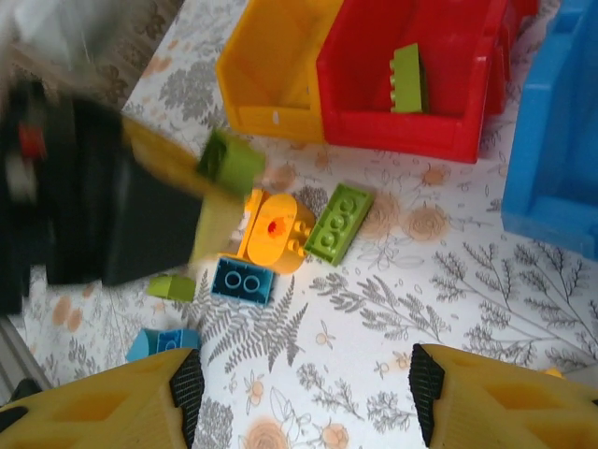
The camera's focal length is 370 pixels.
(1) Suppose a coordinate system puts the green lego at 338,223 at a lower x than the blue lego at 243,279. Toward which image side, right or left, does x increase?
Solution: left
(2) Does nudging the blue lego at 243,279 on its left side, as the camera sees it, move it farther or closer, relative to the green lego at 338,223?
Solution: closer
